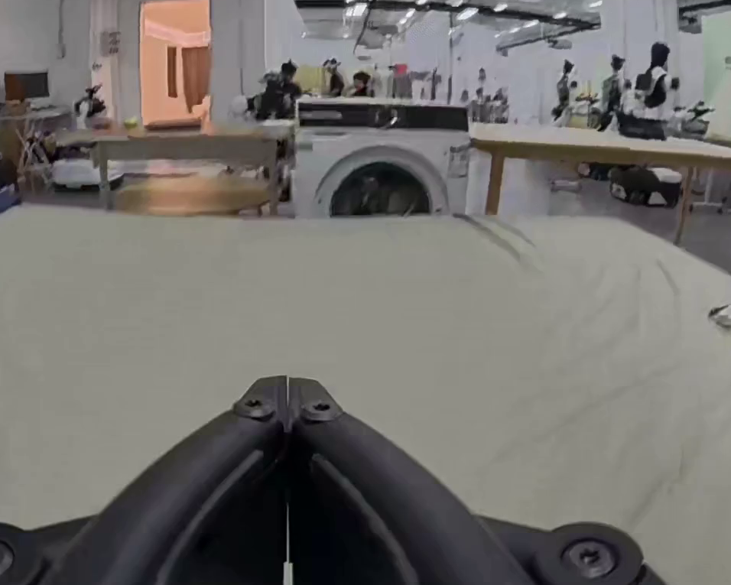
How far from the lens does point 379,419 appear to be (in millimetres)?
407

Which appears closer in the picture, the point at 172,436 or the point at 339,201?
the point at 172,436

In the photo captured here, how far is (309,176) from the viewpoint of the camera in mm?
1375

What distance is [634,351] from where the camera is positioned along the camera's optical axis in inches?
19.98

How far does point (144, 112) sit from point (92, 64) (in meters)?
1.160

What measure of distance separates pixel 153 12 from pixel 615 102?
6.701 meters

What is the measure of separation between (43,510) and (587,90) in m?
7.542

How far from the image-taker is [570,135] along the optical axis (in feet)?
5.261

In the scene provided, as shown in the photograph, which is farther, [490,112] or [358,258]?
[490,112]

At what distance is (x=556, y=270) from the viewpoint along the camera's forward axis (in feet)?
2.451

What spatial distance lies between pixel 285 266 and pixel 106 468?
47.9cm

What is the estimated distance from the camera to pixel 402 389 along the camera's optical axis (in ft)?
1.480

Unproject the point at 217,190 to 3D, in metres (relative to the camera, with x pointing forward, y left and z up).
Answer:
(1.842, 0.666, 0.453)

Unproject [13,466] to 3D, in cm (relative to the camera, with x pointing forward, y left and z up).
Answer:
(27.0, 27.8, -16.8)

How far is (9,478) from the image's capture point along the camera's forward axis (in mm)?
258

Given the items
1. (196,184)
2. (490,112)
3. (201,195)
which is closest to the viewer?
(201,195)

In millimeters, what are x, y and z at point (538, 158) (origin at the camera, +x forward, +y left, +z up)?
(1384, -608, 425)

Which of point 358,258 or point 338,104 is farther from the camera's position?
point 338,104

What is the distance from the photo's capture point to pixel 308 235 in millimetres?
899

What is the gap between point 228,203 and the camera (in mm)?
1646

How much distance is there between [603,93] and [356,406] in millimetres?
5792

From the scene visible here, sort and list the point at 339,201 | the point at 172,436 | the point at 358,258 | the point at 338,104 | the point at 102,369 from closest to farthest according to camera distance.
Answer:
the point at 172,436 < the point at 102,369 < the point at 358,258 < the point at 338,104 < the point at 339,201

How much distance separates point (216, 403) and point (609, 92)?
577.4 cm
